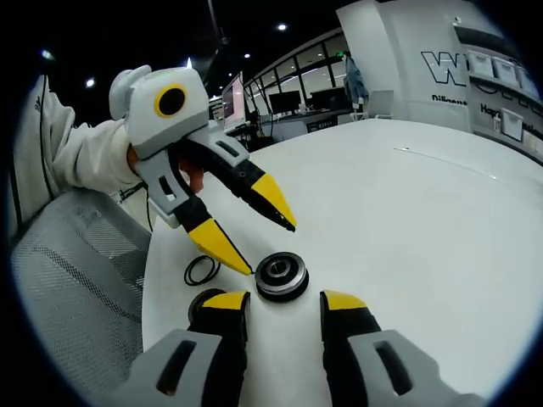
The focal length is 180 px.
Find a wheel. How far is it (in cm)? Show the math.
Location: (282, 275)
Edge pixels: (255, 279), (308, 274)
Size in the image = √((308 − 255)² + (279 − 274)²) = 53 px
Real size ≈ 4.1 cm
Depth = focal length × real size / size in the image = 180 × 4.1 / 53 = 13.9 cm
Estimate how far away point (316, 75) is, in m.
3.142
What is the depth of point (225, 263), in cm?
11.6
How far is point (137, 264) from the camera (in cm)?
22.4
